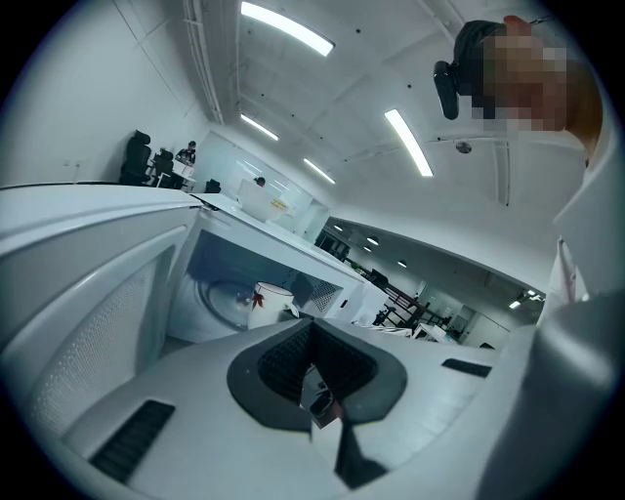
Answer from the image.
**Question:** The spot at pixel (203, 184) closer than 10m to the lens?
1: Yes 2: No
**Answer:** 1

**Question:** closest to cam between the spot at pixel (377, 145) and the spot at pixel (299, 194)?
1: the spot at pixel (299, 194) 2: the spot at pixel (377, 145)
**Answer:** 2

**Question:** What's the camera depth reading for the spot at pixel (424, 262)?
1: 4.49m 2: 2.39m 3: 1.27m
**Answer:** 1

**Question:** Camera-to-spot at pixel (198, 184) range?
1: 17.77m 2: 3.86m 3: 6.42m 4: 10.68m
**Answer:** 2

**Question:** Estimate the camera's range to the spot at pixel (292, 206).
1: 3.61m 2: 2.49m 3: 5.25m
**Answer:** 3

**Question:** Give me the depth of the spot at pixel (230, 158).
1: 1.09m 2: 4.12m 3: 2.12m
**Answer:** 2

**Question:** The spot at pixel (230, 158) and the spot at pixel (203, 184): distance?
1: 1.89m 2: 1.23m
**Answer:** 2

